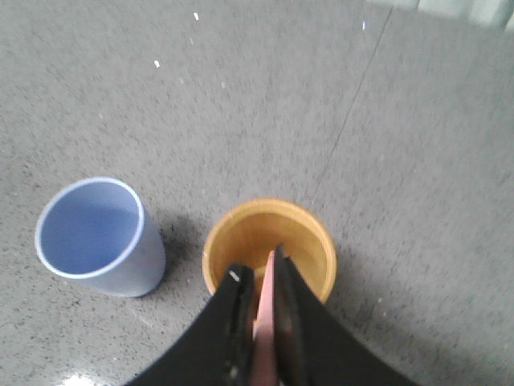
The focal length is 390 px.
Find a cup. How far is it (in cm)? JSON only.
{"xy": [97, 239], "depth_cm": 35.1}
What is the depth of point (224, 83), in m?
0.494
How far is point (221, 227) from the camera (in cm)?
25.5
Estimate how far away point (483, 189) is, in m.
0.397
